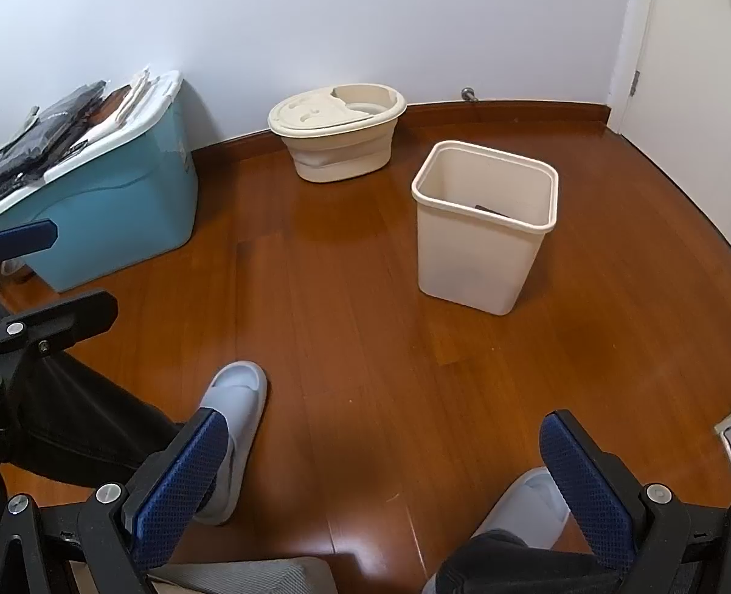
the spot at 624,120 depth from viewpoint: 110 centimetres
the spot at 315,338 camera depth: 69 centimetres
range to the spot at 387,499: 50 centimetres
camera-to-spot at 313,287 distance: 77 centimetres
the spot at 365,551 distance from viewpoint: 45 centimetres
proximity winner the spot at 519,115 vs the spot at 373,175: the spot at 373,175
